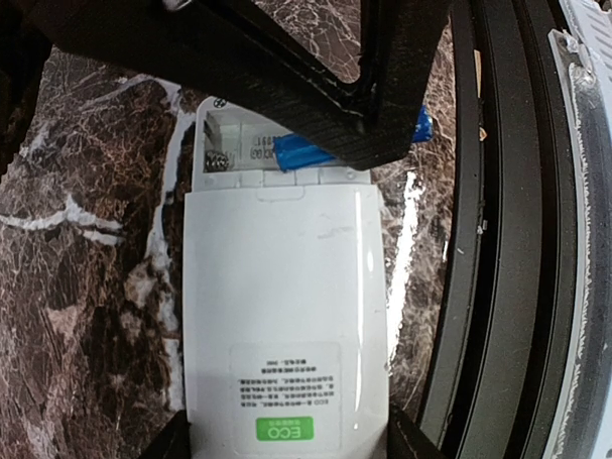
How far away is the green ECO label from the hand's fingertips, in mm? Number only.
=> 14
